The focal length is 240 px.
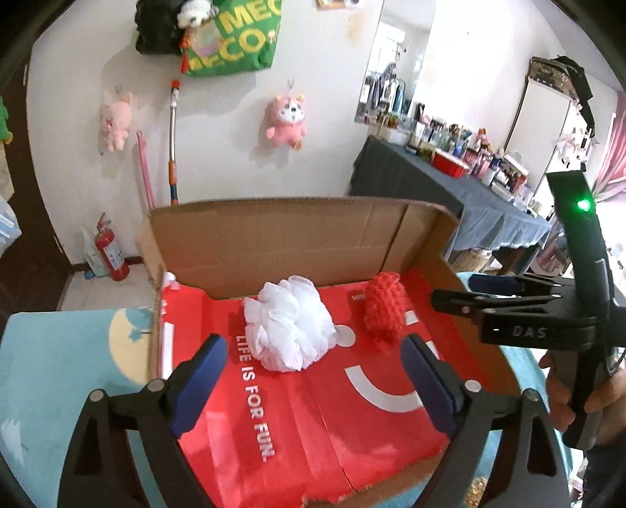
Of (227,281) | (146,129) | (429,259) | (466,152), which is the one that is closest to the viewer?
(227,281)

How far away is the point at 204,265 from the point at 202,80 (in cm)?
93.4

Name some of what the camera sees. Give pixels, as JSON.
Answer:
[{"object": "white mesh pouf", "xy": [289, 322]}]

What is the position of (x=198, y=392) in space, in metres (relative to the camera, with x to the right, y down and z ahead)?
(-0.044, 0.047, 0.077)

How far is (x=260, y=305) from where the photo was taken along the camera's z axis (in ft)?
0.748

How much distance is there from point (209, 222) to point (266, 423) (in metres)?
0.204

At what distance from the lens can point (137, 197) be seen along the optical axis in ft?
3.000

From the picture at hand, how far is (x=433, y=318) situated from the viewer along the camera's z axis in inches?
12.43

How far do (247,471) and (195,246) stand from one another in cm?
23.1

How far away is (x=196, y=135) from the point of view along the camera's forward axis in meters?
0.835

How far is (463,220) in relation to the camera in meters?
0.657

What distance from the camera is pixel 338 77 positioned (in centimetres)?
80.6

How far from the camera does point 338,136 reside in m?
1.035

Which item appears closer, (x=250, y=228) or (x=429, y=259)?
(x=250, y=228)

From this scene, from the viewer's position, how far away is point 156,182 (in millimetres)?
907

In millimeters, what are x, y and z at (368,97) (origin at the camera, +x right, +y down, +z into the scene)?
(265, -830, 908)

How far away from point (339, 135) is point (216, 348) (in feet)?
3.867

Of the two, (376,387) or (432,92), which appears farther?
(432,92)
